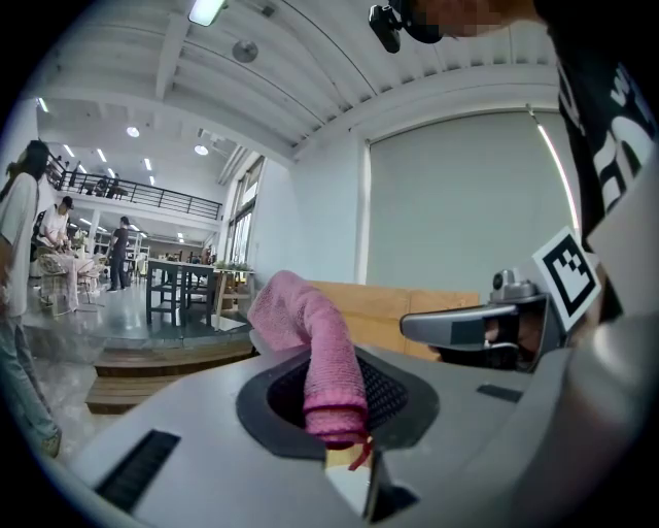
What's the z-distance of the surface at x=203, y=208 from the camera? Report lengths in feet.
15.3
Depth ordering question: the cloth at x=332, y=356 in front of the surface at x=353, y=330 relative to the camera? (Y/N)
Y
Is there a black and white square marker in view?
Yes, there is a black and white square marker on the right side.
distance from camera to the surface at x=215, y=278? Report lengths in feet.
6.5
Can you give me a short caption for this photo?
A gripper holds a pink cloth in a bright, white-walled room with people in the background.
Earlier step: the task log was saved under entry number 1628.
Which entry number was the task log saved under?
Entry number 1628.
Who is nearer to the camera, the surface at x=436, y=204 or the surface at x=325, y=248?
surface at x=436, y=204
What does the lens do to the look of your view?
The wide fisheye lens curves straight lines and leaves dark, rounded corners.
